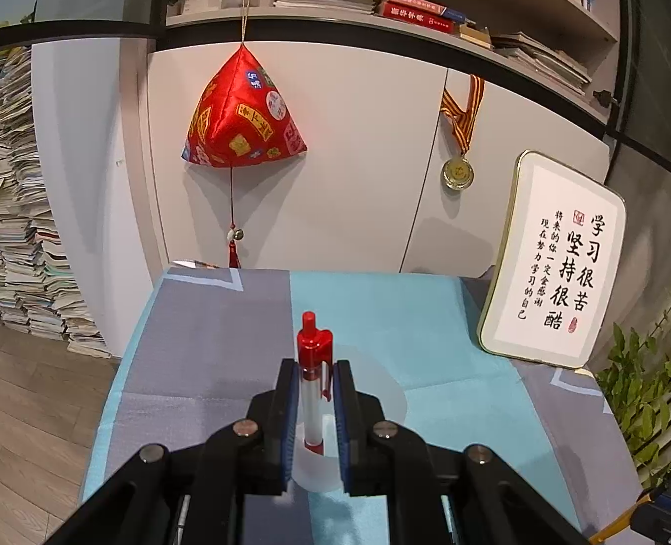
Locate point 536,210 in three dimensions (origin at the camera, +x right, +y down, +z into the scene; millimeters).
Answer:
(228, -74, 290)

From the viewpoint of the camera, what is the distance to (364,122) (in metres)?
0.485

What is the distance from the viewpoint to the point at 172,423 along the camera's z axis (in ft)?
0.686

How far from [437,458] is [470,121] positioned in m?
0.572

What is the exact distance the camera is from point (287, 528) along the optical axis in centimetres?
16.0

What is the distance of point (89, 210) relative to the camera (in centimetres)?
44.7

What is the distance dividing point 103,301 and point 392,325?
66.4 cm

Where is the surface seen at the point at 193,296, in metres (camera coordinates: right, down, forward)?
(-0.169, 0.027, 0.338)

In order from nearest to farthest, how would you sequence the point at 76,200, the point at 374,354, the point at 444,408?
the point at 444,408
the point at 374,354
the point at 76,200

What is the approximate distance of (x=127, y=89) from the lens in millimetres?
358

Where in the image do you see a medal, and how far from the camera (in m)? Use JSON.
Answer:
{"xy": [458, 173], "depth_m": 0.537}

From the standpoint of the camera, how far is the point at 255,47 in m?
0.386

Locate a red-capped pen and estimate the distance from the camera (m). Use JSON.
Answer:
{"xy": [314, 371], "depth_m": 0.114}

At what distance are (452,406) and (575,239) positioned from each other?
24.7cm

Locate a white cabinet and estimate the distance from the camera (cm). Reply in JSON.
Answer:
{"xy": [343, 166], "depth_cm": 53.2}

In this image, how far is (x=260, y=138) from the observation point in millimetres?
383

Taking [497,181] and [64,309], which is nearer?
[497,181]

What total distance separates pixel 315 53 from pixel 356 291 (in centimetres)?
38.5

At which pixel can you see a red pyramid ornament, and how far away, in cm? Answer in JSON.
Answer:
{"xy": [243, 115], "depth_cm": 33.9}

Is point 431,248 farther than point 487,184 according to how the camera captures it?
Yes

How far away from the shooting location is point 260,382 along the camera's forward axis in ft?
0.856
